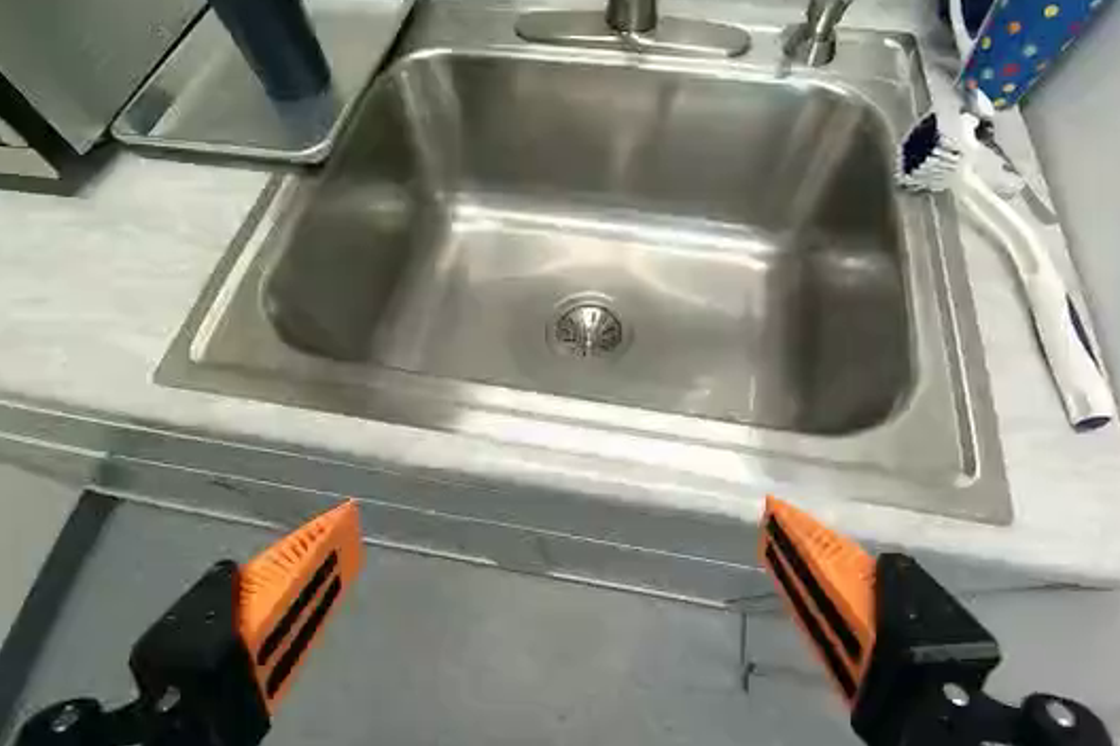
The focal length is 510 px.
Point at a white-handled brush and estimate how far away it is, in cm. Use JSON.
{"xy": [934, 164], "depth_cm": 42.2}
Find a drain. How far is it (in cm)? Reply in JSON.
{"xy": [586, 329], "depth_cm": 66.3}
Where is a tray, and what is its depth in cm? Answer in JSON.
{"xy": [204, 102], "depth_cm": 53.6}
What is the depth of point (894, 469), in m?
0.350
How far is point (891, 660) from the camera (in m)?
0.111
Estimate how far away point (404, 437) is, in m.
0.373
